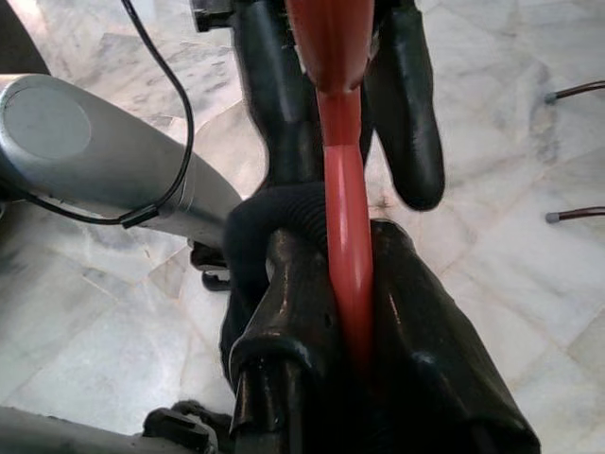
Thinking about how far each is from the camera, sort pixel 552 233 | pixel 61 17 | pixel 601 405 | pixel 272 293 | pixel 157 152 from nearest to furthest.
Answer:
pixel 272 293, pixel 157 152, pixel 601 405, pixel 552 233, pixel 61 17

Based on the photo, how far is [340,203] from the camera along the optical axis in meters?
0.07

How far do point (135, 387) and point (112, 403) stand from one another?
0.172ft

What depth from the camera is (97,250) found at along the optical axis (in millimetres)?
927

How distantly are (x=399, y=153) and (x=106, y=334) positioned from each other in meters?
0.90

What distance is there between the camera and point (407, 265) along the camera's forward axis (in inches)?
2.77

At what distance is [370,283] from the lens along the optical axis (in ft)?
0.23

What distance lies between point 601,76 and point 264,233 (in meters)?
1.44

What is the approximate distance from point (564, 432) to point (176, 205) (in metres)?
0.85

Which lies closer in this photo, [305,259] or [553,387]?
[305,259]

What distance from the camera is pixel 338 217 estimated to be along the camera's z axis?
0.07 meters

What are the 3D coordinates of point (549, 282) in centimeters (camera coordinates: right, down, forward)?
(56.9, 14.3, 86.9)

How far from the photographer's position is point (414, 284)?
6.6cm

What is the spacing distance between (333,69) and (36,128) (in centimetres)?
28.3

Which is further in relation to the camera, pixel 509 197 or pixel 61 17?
pixel 61 17

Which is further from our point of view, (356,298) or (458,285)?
(458,285)

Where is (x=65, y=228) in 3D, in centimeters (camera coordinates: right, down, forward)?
(-59.3, 2.2, 95.7)

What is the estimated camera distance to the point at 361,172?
0.08m

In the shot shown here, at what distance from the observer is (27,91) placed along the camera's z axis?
0.27 m

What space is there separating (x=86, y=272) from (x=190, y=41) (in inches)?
31.55

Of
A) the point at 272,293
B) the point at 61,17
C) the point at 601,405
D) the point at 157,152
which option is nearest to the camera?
the point at 272,293

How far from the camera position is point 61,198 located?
11.69 inches

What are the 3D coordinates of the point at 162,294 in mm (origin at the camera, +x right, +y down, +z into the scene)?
(-320, 171, 874)
